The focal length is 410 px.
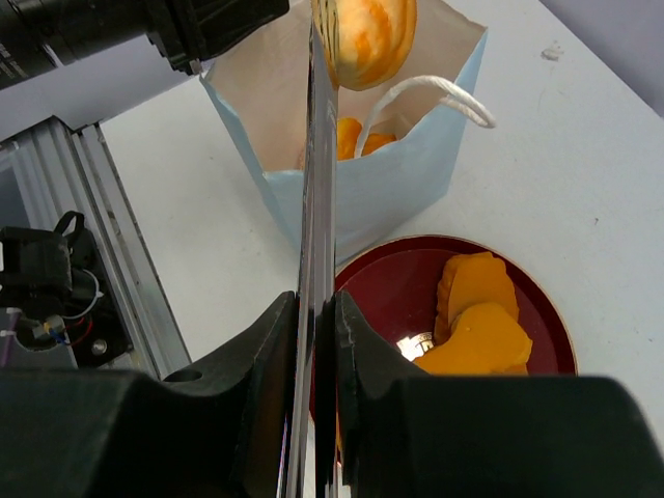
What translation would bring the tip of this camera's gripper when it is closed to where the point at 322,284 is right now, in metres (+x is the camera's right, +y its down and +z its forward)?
(0.003, -0.007, -0.014)

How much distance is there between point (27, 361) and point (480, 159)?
0.66 metres

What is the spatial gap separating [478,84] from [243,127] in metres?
0.45

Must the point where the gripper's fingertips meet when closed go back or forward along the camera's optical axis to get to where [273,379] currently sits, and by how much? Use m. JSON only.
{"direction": "back", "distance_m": 0.052}

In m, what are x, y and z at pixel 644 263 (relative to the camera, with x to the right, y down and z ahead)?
(0.380, 0.010, 0.488)

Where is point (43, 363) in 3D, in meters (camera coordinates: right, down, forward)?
(-0.377, 0.141, 0.522)

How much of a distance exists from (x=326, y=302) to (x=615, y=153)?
1.890 feet

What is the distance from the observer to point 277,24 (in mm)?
332

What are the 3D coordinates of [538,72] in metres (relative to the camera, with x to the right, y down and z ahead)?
(0.303, -0.269, 0.590)

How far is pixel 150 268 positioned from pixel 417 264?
360 millimetres

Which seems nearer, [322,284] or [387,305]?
[322,284]

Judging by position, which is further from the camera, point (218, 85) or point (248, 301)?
point (248, 301)

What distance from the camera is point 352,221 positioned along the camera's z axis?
0.39 metres

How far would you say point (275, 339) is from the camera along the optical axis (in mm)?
99

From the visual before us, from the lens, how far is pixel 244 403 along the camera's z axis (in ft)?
0.23

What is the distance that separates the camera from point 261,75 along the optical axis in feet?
1.15

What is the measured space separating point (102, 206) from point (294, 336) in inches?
23.20

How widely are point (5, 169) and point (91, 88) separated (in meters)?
0.19

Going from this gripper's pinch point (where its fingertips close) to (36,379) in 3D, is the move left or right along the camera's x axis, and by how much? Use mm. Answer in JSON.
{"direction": "left", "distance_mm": 18}

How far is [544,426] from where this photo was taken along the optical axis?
3.1cm

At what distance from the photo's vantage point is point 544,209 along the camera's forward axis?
52.3 cm

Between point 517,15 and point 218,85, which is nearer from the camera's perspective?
point 218,85

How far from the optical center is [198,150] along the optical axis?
605 mm

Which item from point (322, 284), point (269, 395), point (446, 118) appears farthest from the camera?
point (446, 118)

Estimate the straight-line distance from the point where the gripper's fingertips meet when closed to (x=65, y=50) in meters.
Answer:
0.20

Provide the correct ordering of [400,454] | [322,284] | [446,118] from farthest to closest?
1. [446,118]
2. [322,284]
3. [400,454]

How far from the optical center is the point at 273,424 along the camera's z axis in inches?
4.02
